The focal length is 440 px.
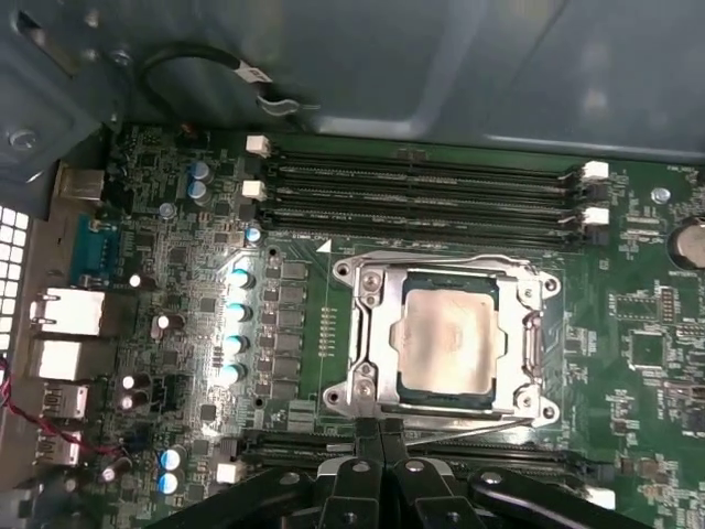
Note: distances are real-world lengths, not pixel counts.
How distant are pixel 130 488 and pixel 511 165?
0.220m

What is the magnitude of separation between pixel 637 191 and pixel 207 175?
0.199 meters

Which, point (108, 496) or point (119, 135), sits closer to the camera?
point (108, 496)

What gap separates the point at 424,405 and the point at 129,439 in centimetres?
12.0

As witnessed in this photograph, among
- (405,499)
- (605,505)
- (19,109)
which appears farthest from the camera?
(605,505)

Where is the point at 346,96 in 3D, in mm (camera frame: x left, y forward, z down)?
(1, 180, -71)

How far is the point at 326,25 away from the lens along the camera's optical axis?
0.451 feet

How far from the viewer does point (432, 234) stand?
0.198 metres

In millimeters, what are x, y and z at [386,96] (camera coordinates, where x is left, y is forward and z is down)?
(-15, 177, -70)

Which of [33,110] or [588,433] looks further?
[588,433]

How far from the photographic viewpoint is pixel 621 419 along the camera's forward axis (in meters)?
0.190

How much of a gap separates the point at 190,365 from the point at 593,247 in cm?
18.9

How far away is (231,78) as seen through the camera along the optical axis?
166 mm

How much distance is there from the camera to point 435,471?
0.355ft

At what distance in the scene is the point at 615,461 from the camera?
7.41 inches

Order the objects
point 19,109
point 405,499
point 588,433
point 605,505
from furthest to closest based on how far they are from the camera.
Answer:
1. point 588,433
2. point 605,505
3. point 19,109
4. point 405,499

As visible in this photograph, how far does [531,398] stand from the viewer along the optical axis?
0.603ft

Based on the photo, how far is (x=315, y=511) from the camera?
0.102 meters

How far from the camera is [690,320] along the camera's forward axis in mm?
197

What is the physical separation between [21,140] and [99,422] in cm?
11.6

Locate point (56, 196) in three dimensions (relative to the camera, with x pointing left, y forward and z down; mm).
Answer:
(115, 170, -29)

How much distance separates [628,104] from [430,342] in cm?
12.0

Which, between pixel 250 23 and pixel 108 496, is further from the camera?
pixel 108 496
